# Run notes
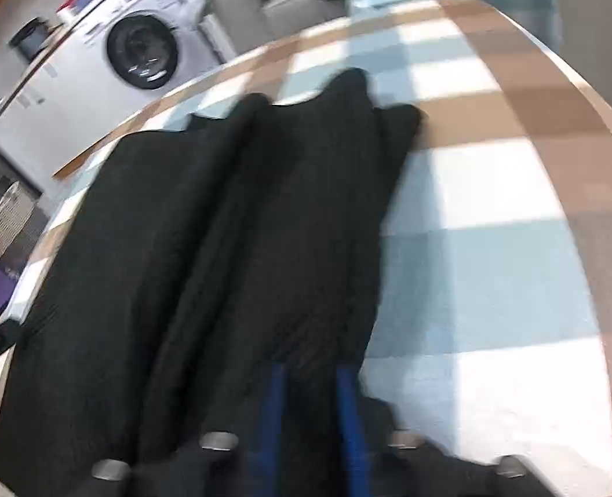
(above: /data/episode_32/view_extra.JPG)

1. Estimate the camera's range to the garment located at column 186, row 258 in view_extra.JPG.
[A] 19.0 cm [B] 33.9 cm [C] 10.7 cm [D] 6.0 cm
A
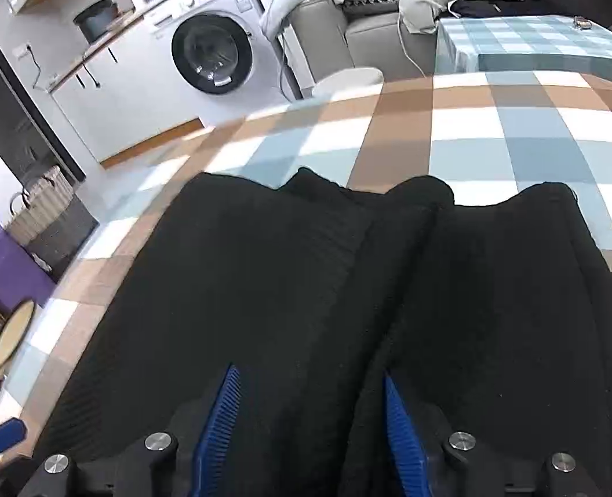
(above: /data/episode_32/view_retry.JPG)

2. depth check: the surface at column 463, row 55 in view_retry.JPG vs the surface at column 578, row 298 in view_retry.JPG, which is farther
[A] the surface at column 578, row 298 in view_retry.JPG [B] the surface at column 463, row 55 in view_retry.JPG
B
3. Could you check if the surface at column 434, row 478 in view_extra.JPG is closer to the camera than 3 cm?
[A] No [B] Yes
A
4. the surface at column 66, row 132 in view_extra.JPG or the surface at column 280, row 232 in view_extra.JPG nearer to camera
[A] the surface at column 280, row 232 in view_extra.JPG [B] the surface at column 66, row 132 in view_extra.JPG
A
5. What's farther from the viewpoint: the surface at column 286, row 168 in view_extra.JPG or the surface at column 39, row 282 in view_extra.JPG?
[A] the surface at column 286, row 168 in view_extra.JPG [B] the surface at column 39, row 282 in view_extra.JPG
B
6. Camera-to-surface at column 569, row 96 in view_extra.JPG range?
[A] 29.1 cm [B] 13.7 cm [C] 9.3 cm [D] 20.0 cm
D
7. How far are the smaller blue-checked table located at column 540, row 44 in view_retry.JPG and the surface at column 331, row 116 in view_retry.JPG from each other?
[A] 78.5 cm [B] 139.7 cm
A
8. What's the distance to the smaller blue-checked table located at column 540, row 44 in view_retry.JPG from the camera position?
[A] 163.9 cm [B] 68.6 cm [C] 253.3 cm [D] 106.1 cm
B
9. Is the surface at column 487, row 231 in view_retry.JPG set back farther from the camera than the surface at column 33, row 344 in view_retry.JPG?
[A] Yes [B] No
B
